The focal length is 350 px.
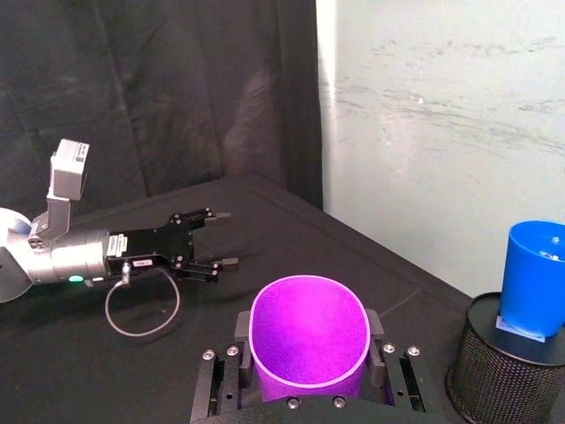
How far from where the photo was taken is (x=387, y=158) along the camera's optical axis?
88.5 cm

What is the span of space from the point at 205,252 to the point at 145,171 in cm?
32.0

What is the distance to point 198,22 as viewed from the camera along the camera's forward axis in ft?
2.439

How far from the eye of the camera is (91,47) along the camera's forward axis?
66.5cm

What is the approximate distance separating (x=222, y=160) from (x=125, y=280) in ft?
1.835

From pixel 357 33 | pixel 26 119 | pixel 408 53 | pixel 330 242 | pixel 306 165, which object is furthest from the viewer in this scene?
pixel 306 165

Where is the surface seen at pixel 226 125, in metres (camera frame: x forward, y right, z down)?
(0.868, -0.138, -0.217)

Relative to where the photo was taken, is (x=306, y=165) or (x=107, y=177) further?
(x=306, y=165)

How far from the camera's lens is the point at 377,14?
0.782m

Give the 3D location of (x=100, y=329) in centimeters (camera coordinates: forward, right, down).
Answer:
(45.0, -23.7, 15.3)

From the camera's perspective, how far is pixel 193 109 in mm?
813

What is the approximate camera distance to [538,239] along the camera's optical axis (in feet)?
0.973

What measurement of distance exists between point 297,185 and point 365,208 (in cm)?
21.1

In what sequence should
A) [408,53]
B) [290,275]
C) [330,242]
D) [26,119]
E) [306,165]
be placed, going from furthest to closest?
[306,165] > [408,53] > [26,119] > [330,242] > [290,275]

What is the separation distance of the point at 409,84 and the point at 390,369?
2.483ft

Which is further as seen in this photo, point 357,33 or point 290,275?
point 357,33

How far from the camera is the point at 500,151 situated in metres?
0.630

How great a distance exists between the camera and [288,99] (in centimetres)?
91.6

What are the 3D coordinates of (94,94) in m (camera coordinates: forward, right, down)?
(0.694, -0.376, -0.237)

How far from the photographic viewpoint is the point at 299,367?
0.567ft

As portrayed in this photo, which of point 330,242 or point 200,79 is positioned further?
point 200,79

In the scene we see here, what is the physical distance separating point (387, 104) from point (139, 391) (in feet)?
2.512

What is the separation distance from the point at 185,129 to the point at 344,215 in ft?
1.839
